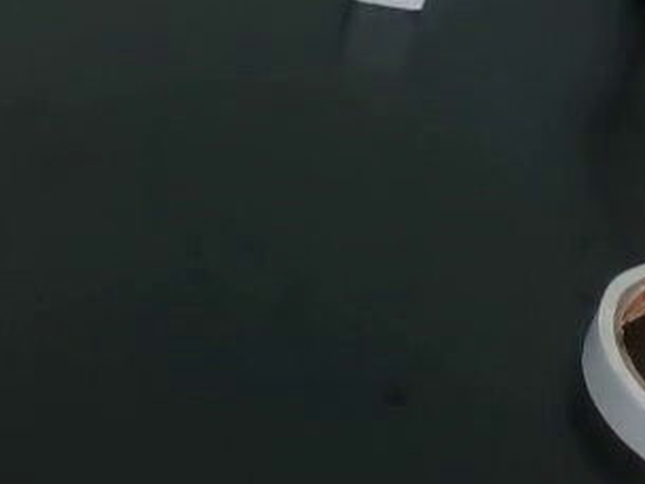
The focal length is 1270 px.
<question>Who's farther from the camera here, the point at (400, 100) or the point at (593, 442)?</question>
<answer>the point at (400, 100)</answer>
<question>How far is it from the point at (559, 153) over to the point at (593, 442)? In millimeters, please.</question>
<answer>167 millimetres</answer>
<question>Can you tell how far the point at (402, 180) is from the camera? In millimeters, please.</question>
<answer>518 millimetres</answer>
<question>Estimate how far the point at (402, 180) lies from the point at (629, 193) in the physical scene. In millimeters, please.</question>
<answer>99 millimetres</answer>
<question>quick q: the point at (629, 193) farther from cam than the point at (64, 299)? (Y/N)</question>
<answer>Y</answer>
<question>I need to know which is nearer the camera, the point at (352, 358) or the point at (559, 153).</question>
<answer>the point at (352, 358)</answer>
